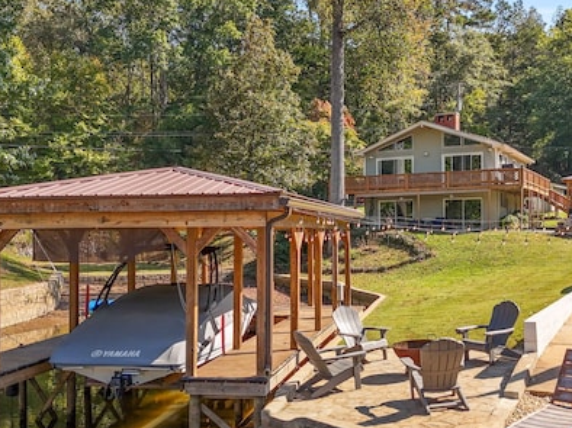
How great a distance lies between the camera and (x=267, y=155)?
32272 mm

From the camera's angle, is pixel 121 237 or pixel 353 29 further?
pixel 353 29

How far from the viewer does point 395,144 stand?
38.1 metres

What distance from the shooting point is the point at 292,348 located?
1216 centimetres

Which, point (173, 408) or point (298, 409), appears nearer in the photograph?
point (298, 409)

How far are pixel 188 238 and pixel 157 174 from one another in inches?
87.0

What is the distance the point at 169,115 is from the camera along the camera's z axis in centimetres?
4142

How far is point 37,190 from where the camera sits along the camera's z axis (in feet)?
35.7

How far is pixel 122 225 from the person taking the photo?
1031cm

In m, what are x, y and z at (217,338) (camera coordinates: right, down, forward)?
(-1.19, 2.17, 11.58)

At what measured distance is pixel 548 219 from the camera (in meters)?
35.3

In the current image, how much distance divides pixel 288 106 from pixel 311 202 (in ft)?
73.7

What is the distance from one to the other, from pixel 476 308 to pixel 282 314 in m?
5.31

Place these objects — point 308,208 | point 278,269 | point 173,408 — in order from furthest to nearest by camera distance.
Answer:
point 278,269 > point 173,408 > point 308,208

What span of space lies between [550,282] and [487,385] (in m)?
11.5

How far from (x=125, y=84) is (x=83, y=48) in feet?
18.9

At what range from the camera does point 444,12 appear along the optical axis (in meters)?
28.4

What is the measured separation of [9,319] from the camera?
23.6m

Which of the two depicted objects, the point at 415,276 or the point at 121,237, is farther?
the point at 415,276

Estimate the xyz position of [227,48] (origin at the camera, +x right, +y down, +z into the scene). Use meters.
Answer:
(-3.70, -10.54, 43.28)

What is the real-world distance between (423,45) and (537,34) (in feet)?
120

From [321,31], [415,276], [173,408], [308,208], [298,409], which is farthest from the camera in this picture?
[321,31]

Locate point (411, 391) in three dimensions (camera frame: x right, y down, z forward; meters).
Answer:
(1.82, 2.57, 9.46)
